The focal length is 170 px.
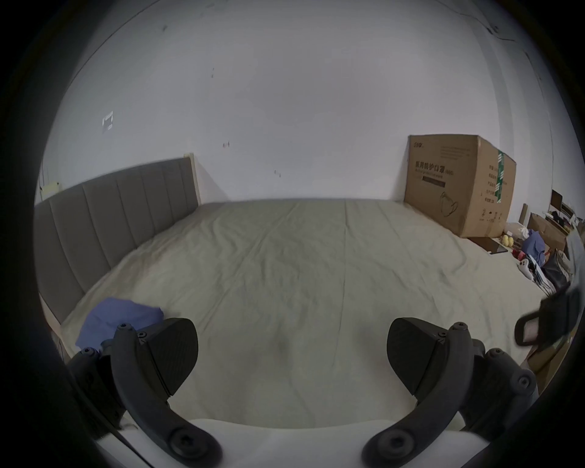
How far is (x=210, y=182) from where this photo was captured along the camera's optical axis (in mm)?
1074

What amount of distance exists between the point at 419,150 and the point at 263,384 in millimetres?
1308

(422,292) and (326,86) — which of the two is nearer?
(422,292)

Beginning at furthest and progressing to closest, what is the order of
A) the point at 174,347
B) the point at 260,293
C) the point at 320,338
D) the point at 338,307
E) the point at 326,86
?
the point at 326,86
the point at 260,293
the point at 338,307
the point at 320,338
the point at 174,347

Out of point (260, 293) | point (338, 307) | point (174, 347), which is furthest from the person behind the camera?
point (260, 293)

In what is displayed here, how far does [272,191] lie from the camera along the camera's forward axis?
1107mm

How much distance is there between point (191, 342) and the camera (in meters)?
0.071

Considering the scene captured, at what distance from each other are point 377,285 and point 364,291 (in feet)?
0.138

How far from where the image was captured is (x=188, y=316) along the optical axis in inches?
11.34

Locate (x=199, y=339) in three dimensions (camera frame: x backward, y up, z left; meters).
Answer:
(-0.244, -0.189, 0.169)

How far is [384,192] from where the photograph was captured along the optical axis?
1089mm

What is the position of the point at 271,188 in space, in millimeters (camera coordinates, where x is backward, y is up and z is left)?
(-1098, 302, 138)

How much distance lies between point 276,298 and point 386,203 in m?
0.981

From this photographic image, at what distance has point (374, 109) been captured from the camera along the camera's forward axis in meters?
0.843

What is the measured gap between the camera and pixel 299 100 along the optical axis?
0.847 metres

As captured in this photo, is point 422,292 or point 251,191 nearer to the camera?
point 422,292

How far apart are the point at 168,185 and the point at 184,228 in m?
0.299

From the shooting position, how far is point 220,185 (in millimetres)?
1084

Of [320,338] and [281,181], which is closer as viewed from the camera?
[320,338]

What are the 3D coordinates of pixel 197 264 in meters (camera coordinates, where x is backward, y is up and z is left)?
(-0.452, -0.089, 0.278)

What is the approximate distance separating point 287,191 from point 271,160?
22.8 centimetres

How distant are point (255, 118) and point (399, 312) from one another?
116.5 cm

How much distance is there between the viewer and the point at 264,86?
31.58 inches
